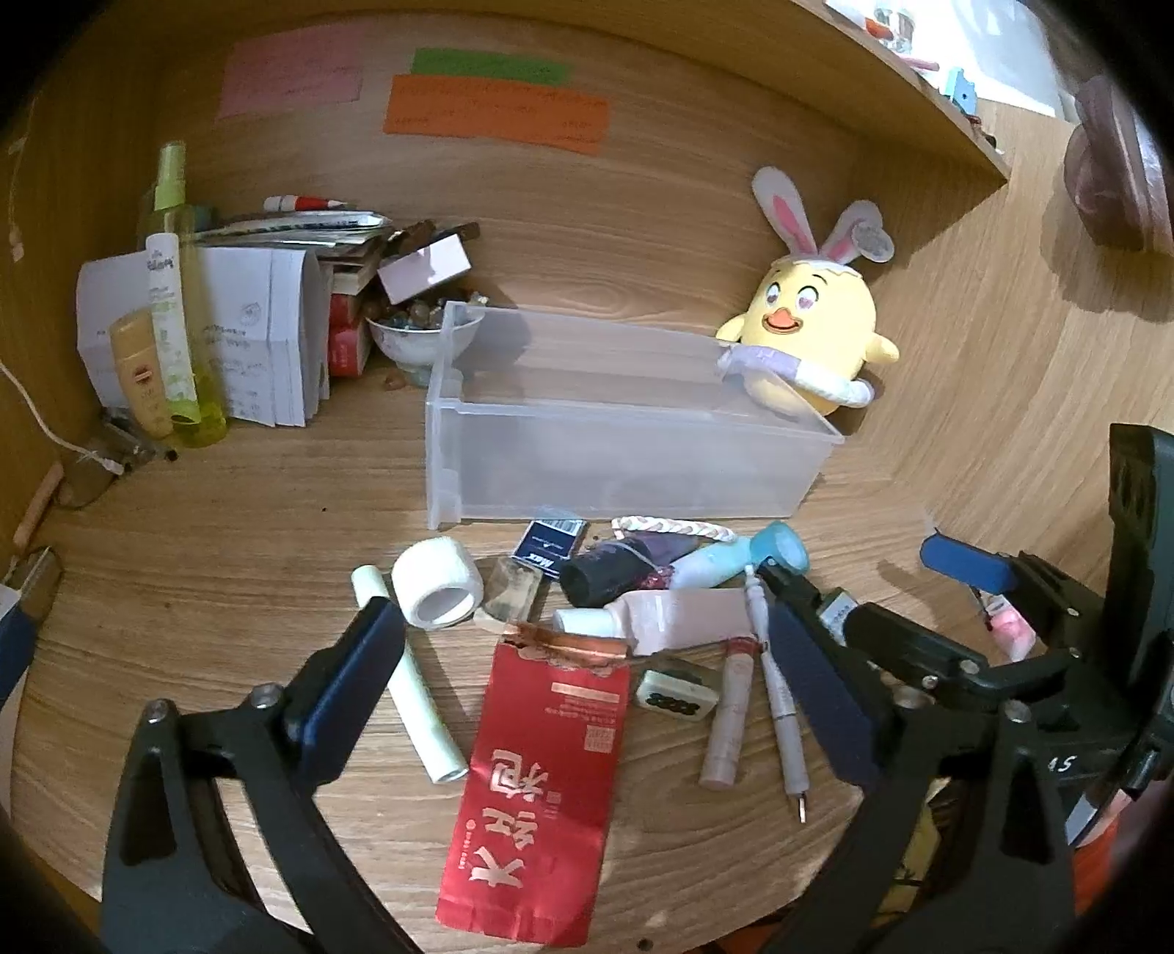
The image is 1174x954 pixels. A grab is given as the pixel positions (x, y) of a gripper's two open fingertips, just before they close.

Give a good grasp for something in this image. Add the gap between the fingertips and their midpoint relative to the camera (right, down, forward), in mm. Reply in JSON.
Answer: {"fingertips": [[653, 647], [693, 754]], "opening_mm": 57, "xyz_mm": [38, 100, 182]}

